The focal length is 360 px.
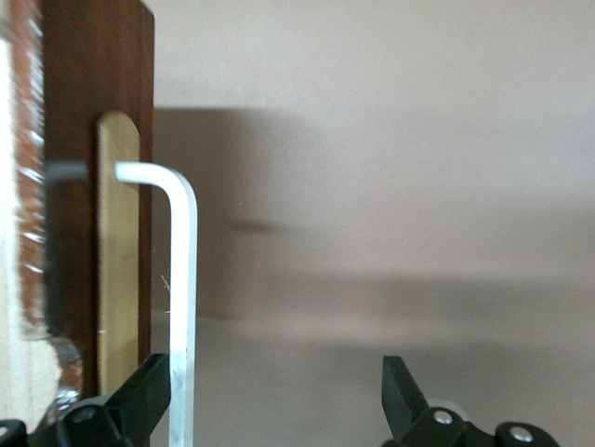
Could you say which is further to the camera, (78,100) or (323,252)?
(323,252)

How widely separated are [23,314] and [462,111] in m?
0.286

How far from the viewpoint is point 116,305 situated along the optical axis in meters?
0.149

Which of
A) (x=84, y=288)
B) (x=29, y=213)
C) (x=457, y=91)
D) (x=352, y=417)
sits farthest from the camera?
(x=352, y=417)

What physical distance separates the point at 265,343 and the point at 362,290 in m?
0.093

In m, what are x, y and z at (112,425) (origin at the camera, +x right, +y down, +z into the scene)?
(-0.054, 0.057, 0.103)

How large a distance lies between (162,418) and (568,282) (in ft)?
1.163

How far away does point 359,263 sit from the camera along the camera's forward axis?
0.288 metres

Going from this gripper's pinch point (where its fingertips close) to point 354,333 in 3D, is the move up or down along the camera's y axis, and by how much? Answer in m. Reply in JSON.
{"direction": "down", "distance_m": 0.024}

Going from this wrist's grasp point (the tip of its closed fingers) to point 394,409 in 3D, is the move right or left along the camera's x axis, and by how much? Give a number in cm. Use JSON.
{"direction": "right", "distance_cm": 4.4}

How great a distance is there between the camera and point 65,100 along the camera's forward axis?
0.403ft

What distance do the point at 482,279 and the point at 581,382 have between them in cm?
11.1

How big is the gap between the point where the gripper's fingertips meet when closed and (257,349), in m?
0.147

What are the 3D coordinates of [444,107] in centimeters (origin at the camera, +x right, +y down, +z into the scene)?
(10.9, -9.1, 27.1)

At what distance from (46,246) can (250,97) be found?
8.08 inches

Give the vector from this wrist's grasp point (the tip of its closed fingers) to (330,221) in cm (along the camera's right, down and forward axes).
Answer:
(3.4, -6.7, 12.3)

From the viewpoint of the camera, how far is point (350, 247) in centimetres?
28.8

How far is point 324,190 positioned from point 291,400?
0.179 metres

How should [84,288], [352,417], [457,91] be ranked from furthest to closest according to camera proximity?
[352,417], [457,91], [84,288]

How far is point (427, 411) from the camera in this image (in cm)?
10.8

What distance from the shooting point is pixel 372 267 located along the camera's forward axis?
0.287 meters

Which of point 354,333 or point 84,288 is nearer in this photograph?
point 84,288

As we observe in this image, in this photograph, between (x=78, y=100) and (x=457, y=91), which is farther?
(x=457, y=91)

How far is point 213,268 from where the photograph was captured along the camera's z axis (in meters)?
0.301

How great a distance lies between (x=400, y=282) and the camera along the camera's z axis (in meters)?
0.286

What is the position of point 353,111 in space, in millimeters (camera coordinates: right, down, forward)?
(41, -90, 278)

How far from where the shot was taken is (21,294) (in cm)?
11.6
